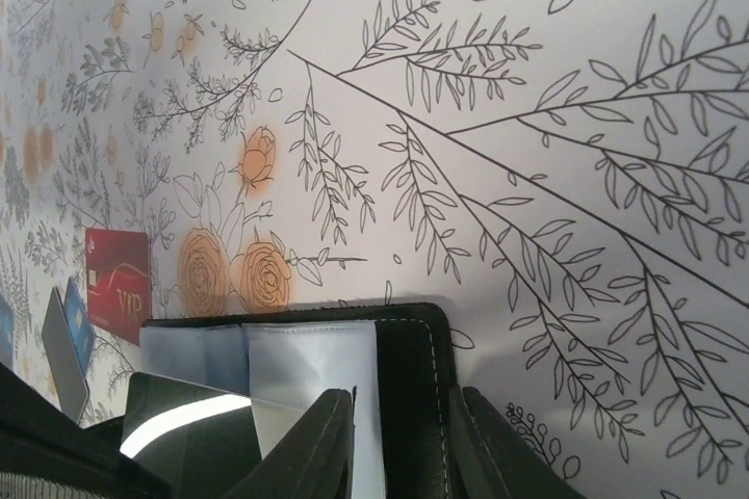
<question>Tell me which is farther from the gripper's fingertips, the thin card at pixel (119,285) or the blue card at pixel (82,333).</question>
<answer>blue card</answer>
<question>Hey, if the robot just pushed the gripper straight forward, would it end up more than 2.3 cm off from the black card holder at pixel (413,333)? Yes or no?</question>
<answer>No.</answer>
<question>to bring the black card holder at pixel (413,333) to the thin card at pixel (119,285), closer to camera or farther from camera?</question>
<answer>farther</answer>
